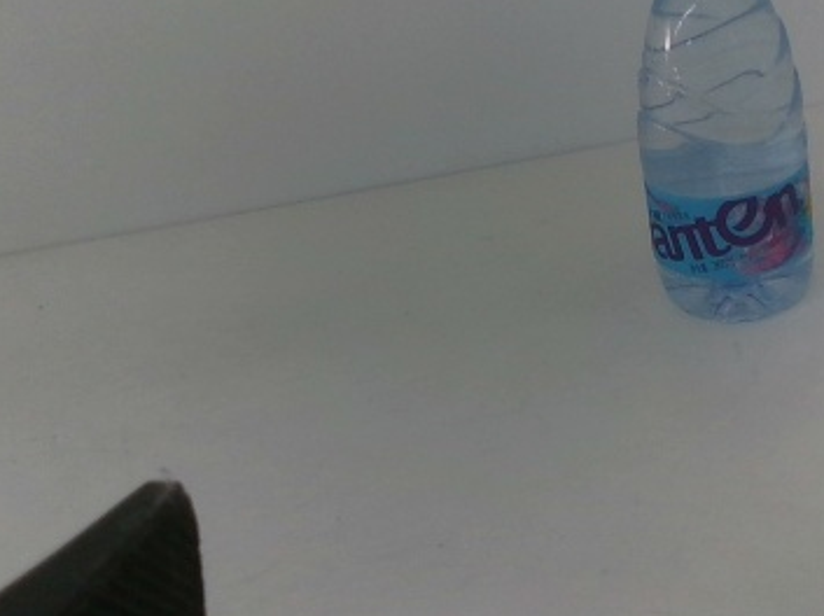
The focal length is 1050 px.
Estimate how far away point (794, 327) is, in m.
0.429
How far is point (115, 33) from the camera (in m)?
0.610
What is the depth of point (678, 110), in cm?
39.8
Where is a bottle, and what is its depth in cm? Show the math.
Position in the image: (722, 129)
Endpoints: (638, 119), (800, 100)
Span in the image = sqrt((800 - 638)^2 + (119 - 100)^2) = 163 px
Real span: about 6.1 cm
Depth = focal length * real span / span in the image = 1050 * 6.1 / 163 = 39.3 cm
